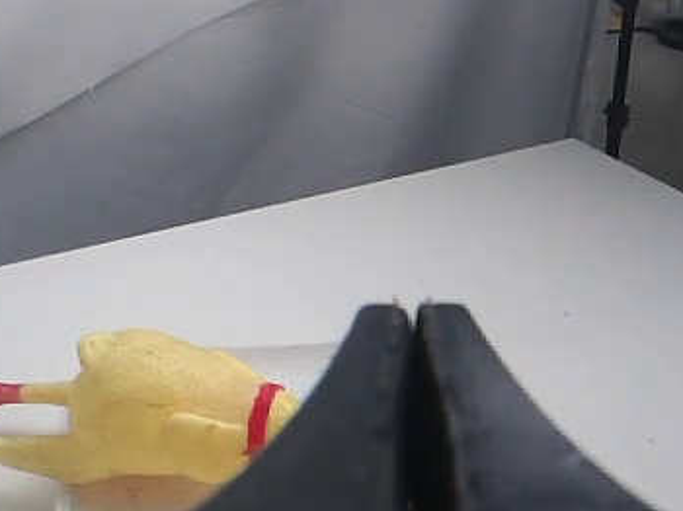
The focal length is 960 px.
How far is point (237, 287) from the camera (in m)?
0.827
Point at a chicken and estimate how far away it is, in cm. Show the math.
Position in the image: (159, 404)
Opposite edges: (107, 334), (107, 476)
Size in the image = 476 - 334 = 142 px
Real size: about 8.1 cm
Depth = focal length * real size / size in the image = 960 * 8.1 / 142 = 54.8 cm
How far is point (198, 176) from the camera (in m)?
1.178
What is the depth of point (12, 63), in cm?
98.4
